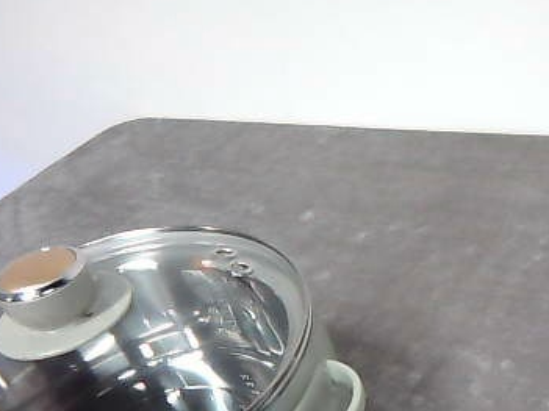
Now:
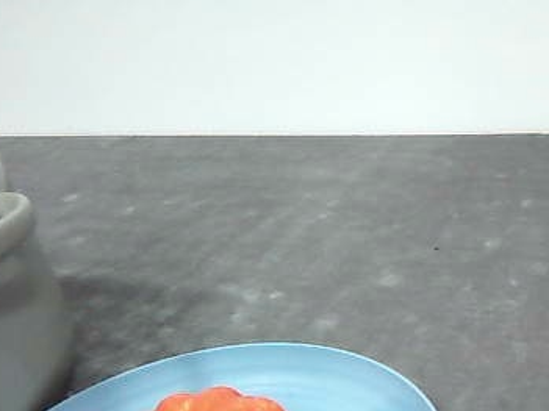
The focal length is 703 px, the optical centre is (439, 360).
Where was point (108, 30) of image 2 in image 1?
[327, 32]
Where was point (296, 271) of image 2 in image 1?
[520, 332]
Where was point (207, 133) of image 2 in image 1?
[413, 128]
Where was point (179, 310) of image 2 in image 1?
[424, 374]
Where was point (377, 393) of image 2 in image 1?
out of view
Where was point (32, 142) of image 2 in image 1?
[256, 133]
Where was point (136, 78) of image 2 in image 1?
[351, 77]
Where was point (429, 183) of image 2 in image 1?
out of view
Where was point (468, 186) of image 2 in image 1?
out of view
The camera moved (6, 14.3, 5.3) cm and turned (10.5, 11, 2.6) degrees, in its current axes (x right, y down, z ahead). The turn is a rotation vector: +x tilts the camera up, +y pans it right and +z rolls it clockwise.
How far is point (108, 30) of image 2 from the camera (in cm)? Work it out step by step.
In image 1: (327, 32)
Lens distortion: small
Corrected for the turn = (327, 32) rotated by (-10.5, -11, -2.6) degrees = (183, 174)
Shift in y = 174 - 30 = 144 px
Pixels from centre = 174 - 360 = -186 px
Depth = (focal length * move down - pixels from centre * move ahead) / shift = (703 * 14.3 - (-186) * 5.3) / 144 = (10052.9 - (-985.8)) / 144 = 11038.7 / 144 = 76.7 cm
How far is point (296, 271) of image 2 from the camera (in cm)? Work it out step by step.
In image 1: (520, 332)
Lens distortion: small
Corrected for the turn = (520, 332) rotated by (-10.5, -11, -2.6) degrees = (386, 461)
Shift in y = 461 - 271 = 190 px
Pixels from centre = 461 - 360 = 101 px
Depth = (focal length * move down - pixels from centre * move ahead) / shift = (703 * 14.3 - 101 * 5.3) / 190 = (10052.9 - 535.3) / 190 = 9517.6 / 190 = 50.1 cm
